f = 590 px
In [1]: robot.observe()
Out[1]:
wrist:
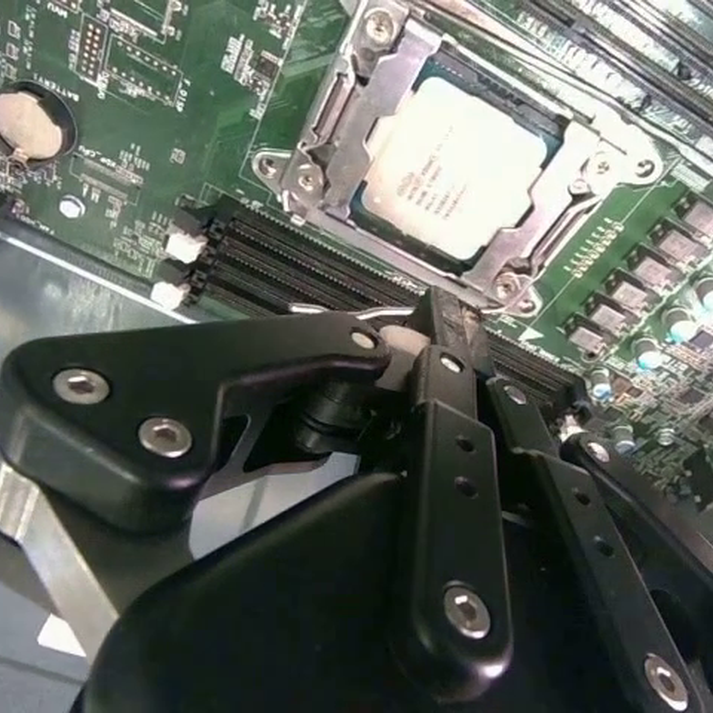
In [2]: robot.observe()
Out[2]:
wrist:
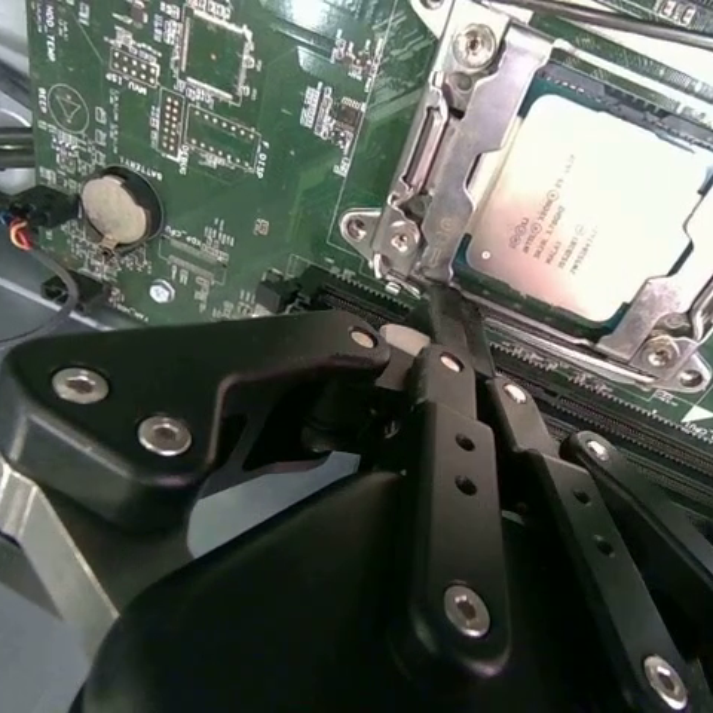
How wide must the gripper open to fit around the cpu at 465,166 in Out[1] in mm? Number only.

49

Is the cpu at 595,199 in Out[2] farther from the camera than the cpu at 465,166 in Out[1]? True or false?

false

